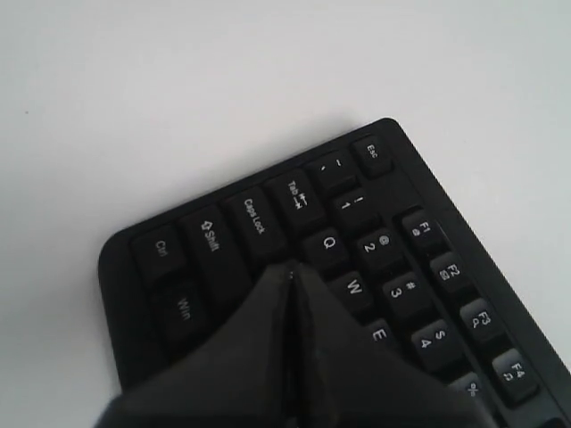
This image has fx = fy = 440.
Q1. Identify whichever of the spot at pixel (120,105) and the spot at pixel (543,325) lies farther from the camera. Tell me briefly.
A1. The spot at pixel (120,105) is further.

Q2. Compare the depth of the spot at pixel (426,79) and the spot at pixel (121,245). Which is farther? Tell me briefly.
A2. The spot at pixel (426,79) is further away.

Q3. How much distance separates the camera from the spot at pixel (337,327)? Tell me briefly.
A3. 0.081 metres.

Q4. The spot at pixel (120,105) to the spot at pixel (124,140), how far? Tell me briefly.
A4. roughly 0.020 metres

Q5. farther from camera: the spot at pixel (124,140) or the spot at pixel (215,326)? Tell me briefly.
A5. The farther one is the spot at pixel (124,140).

